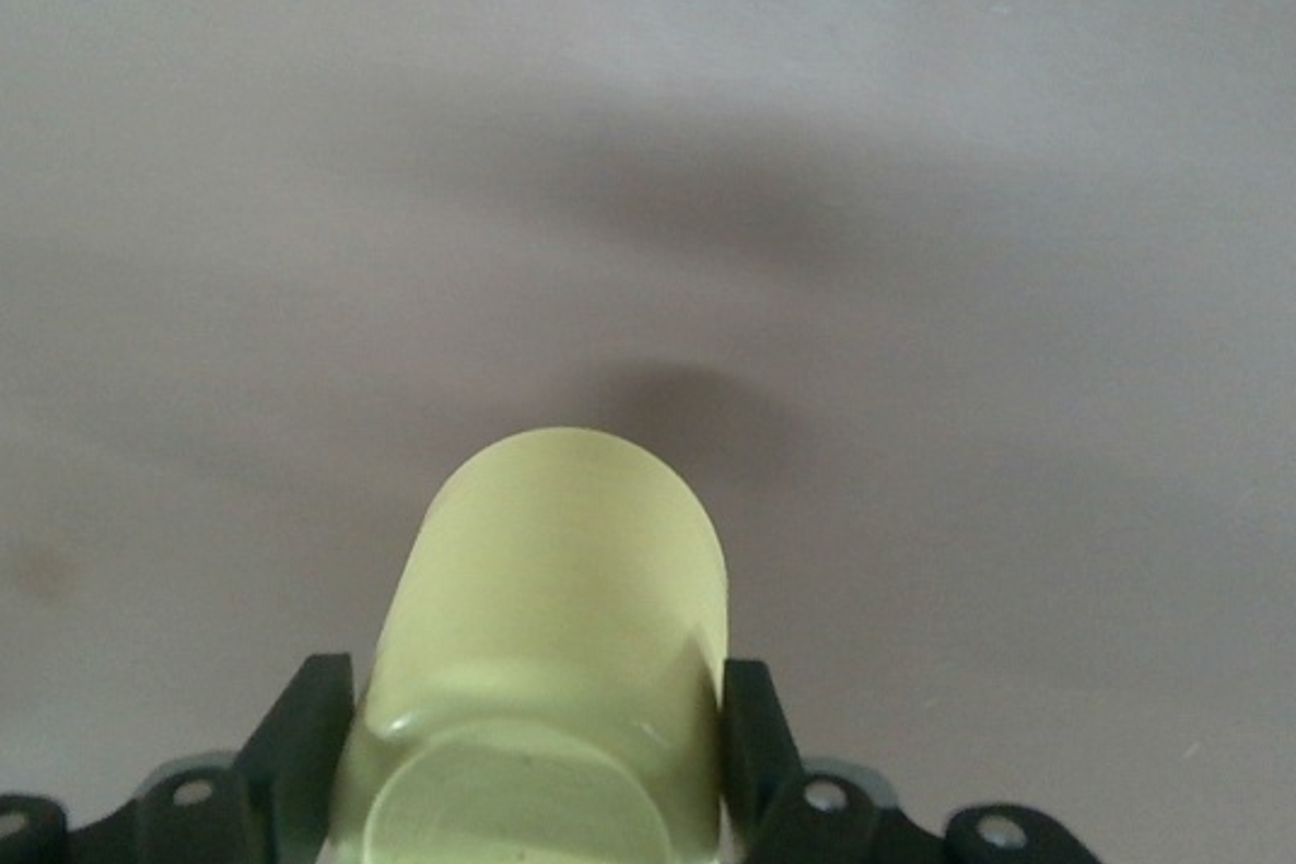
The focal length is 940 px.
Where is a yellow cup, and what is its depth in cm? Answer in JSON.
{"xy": [527, 780], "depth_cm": 12.4}
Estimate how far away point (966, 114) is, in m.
0.278
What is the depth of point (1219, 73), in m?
0.265
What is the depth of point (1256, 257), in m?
0.277
